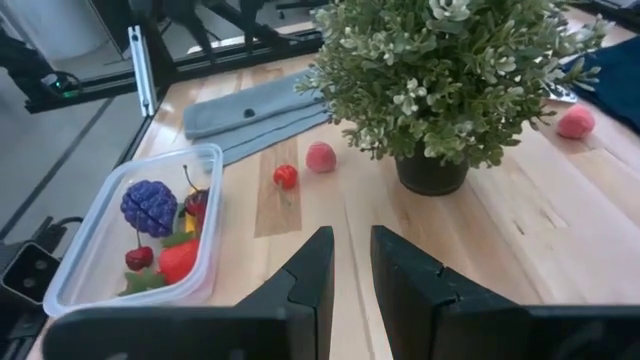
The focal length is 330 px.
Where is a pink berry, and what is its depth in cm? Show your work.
Pixel: (574, 122)
Opposite edges: (564, 114), (587, 134)
Apparent size = √((587 − 564)² + (134 − 114)²) = 30 px
Physical size ≈ 2.9 cm
Distance from the camera = focal length × physical size ÷ apparent size = 330 × 2.9 ÷ 30 = 31.9 cm
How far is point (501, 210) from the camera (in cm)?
28.2
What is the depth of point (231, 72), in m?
0.601
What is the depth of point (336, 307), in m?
0.245
